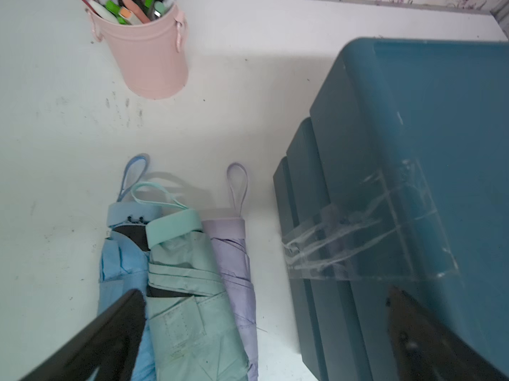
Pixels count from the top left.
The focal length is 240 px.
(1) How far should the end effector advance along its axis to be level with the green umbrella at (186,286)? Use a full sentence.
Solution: The green umbrella at (186,286) lies ahead of the gripper tips, along the gripper axis, by 88mm.
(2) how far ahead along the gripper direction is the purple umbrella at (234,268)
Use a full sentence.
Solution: The fingertips would draw even with the purple umbrella at (234,268) after a forward move of 125mm.
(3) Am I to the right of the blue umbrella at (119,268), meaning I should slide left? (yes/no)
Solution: Yes
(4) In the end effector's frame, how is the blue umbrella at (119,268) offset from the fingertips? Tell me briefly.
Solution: You'd move 145mm to the left, 102mm down and 104mm forward.
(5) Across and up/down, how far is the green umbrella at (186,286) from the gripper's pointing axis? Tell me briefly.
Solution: Move the gripper 76mm to the left and 106mm down.
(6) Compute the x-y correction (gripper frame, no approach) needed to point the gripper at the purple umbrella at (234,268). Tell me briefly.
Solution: Move the gripper 37mm to the left and 126mm down.
